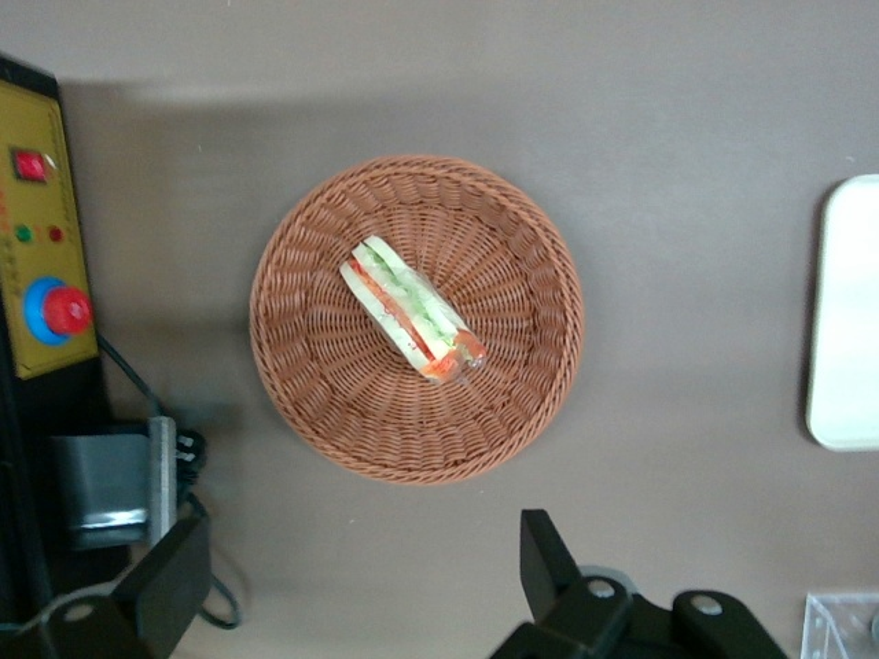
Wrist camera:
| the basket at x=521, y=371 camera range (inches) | 20.3 |
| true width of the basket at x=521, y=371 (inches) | 11.5 |
